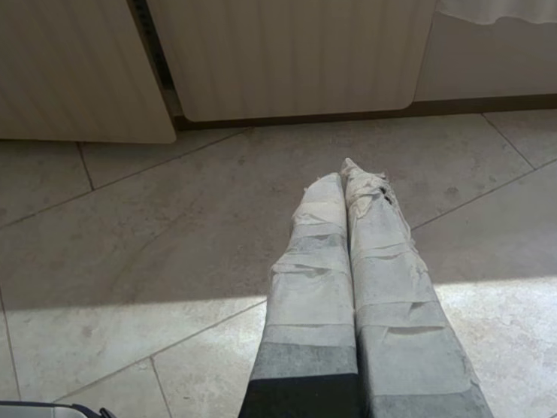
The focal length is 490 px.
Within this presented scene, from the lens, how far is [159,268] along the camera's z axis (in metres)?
0.802

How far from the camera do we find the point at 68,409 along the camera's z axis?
0.445 meters

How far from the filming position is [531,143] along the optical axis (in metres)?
0.878

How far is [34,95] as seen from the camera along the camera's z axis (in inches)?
33.07

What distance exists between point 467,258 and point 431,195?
0.130 m

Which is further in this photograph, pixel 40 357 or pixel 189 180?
pixel 189 180

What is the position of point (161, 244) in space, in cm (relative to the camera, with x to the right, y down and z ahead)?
(-19.3, 5.9, 82.5)

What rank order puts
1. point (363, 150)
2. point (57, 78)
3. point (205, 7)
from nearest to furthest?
point (205, 7), point (57, 78), point (363, 150)

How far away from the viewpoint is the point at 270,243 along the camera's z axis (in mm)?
810

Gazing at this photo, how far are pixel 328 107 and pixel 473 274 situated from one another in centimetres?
37.9

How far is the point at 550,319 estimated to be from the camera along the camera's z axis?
0.701 metres

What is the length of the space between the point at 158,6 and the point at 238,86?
184mm

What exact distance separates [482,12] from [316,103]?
0.304 metres

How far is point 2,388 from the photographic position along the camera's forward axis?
2.356ft

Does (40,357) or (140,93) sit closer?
(40,357)

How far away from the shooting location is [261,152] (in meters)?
0.914

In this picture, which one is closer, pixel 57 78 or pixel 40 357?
pixel 40 357

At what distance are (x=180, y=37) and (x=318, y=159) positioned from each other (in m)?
0.316

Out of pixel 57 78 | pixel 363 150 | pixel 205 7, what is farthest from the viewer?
pixel 363 150

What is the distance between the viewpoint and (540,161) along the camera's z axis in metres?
0.856

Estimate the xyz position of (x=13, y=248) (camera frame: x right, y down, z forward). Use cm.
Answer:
(-44.4, 6.6, 84.4)

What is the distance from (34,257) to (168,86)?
36.6 centimetres

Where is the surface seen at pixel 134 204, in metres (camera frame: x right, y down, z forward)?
(-0.252, -0.009, 0.873)
